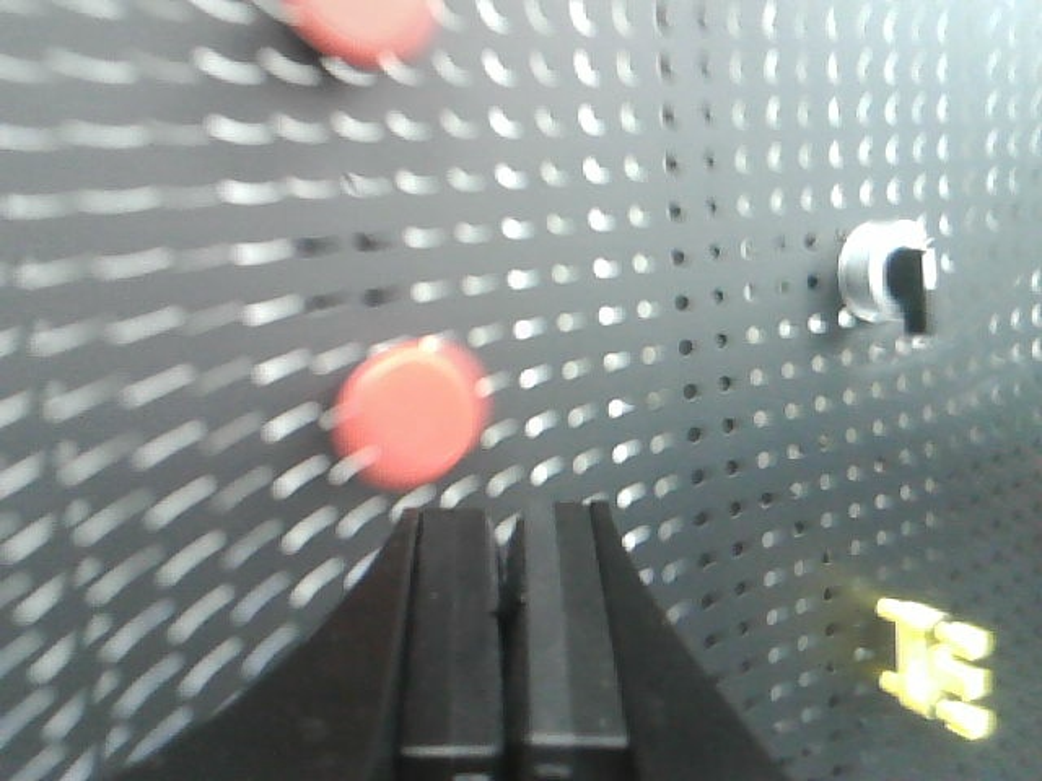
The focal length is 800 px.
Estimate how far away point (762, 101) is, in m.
0.299
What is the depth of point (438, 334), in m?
0.246
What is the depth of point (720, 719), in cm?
7.0
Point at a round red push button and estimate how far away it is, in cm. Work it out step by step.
Location: (411, 405)
Opposite edges: (364, 363), (460, 459)
Size in the image = sqrt((460 - 364)**2 + (459 - 363)**2) = 136 px
Physical size ~ 4.0 cm
Depth = focal length * physical size / size in the image = 800 * 4.0 / 136 = 23.5 cm
